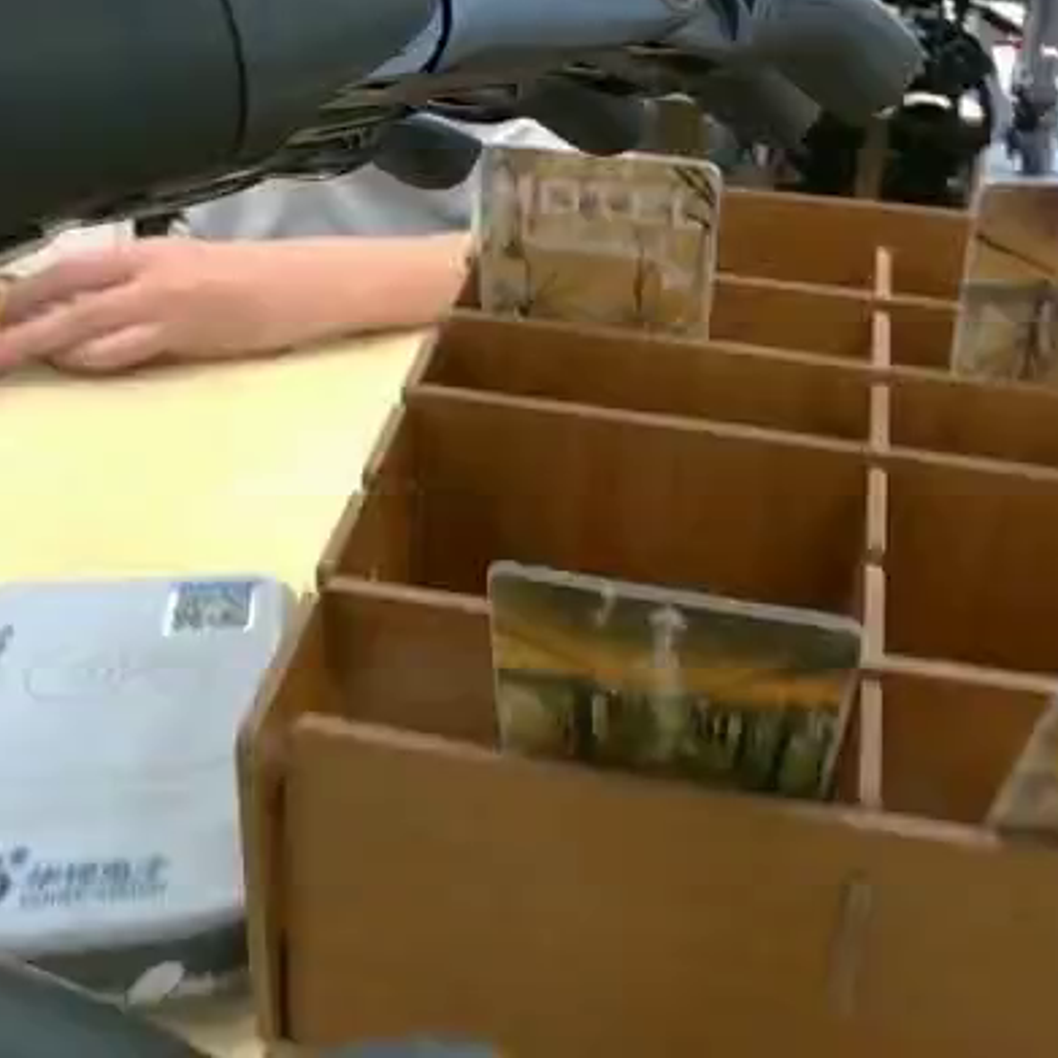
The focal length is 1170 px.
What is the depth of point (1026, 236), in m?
0.237
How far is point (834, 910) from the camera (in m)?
0.177
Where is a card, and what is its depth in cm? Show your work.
Pixel: (596, 225)
Endpoints: (478, 227), (715, 249)
Size in pixels = √((715 - 478)² + (249 - 227)²) = 238 px
Actual size ≈ 5.3 cm
Depth = focal length × actual size / size in pixels = 1170 × 5.3 / 238 = 26.1 cm
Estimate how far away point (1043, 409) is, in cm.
24.1
